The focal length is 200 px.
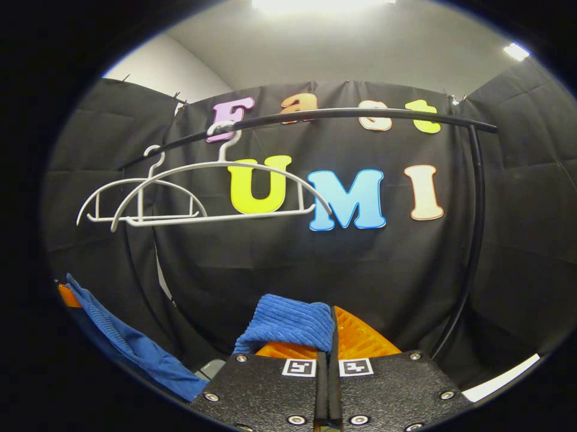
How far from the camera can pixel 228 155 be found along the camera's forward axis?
3.091 feet

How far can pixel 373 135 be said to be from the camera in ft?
2.618

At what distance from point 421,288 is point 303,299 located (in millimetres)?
568

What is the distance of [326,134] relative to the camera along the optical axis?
84.6 centimetres

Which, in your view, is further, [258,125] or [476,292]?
[476,292]

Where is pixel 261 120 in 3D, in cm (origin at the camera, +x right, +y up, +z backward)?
(-4.9, 16.5, -26.1)

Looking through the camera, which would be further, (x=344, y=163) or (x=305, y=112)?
(x=344, y=163)

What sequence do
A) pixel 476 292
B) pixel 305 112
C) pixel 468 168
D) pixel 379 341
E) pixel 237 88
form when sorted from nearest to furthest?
pixel 379 341
pixel 305 112
pixel 476 292
pixel 468 168
pixel 237 88

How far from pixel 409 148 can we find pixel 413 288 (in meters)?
0.781

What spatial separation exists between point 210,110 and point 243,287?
114.7cm

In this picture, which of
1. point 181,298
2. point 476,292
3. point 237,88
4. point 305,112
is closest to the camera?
point 305,112

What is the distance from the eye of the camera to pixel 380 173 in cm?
78.5

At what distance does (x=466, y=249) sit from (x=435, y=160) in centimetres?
52.8

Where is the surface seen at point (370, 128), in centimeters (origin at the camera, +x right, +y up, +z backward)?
(38.3, 50.2, -80.1)

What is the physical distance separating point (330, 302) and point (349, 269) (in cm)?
20.4

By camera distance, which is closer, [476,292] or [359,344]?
[359,344]

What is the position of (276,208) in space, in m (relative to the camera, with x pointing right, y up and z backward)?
(-0.056, 0.038, -0.861)

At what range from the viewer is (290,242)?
827mm

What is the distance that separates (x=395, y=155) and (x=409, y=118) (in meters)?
0.668

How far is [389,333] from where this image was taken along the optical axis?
714mm

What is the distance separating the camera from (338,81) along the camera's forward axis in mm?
829

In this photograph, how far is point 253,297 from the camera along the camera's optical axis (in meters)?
0.822

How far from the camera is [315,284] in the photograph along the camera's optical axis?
0.804 meters
